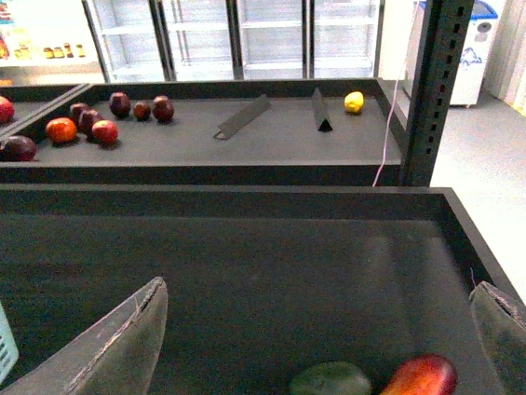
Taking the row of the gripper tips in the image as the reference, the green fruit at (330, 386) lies below it.
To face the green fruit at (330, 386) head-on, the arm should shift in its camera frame down.
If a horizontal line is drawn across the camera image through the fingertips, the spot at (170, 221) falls above it.
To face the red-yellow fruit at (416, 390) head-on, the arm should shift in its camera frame down.
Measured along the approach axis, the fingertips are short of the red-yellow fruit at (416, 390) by 19.0 centimeters.
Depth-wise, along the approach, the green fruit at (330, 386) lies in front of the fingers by 20.1 centimeters.
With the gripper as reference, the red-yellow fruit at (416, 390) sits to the right.
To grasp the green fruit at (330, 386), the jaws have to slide right.
